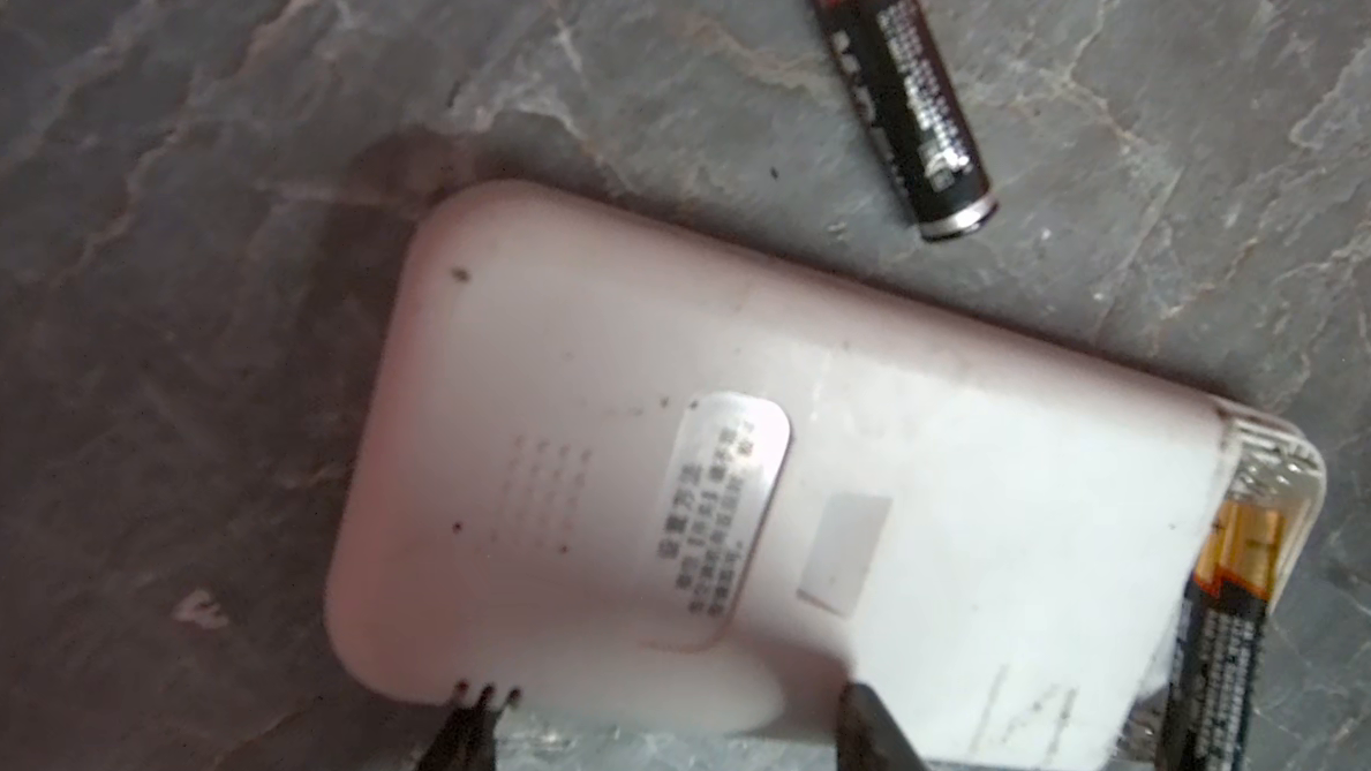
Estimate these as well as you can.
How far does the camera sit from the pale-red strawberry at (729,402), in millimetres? There isn't a pale-red strawberry in this view.
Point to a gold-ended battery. (1226,644)
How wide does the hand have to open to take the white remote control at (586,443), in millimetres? 52 millimetres.
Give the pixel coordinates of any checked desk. I don't see any checked desk in this image.
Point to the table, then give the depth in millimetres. (47,83), 78 millimetres
